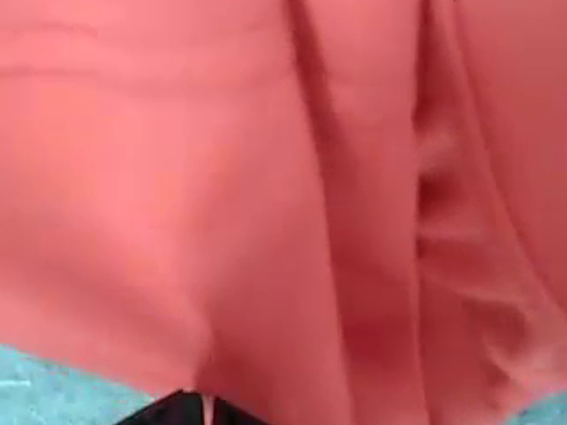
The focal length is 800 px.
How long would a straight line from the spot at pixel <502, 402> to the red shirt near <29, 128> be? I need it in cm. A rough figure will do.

roughly 9 centimeters

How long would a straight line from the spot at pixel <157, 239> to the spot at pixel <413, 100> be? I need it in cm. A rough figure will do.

roughly 5 centimeters

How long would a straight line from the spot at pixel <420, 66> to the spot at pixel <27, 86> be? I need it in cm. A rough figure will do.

roughly 6 centimeters

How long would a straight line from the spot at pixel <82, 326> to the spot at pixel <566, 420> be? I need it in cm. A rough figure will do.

roughly 9 centimeters

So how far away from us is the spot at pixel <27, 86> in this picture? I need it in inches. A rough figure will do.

roughly 5 inches

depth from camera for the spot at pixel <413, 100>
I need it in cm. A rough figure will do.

roughly 12 centimeters

